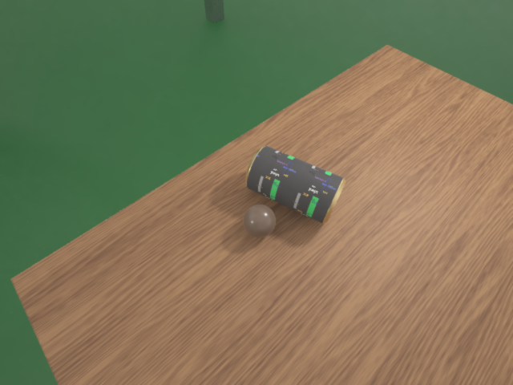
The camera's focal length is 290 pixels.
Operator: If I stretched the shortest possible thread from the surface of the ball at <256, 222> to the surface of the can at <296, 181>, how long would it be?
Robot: approx. 1.5 centimetres
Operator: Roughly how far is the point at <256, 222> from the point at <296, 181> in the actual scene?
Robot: approx. 7.1 centimetres
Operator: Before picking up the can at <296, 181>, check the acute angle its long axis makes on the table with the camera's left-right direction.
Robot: approx. 29°
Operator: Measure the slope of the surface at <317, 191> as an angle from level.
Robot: approx. 30°
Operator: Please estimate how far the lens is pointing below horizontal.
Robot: approx. 55°
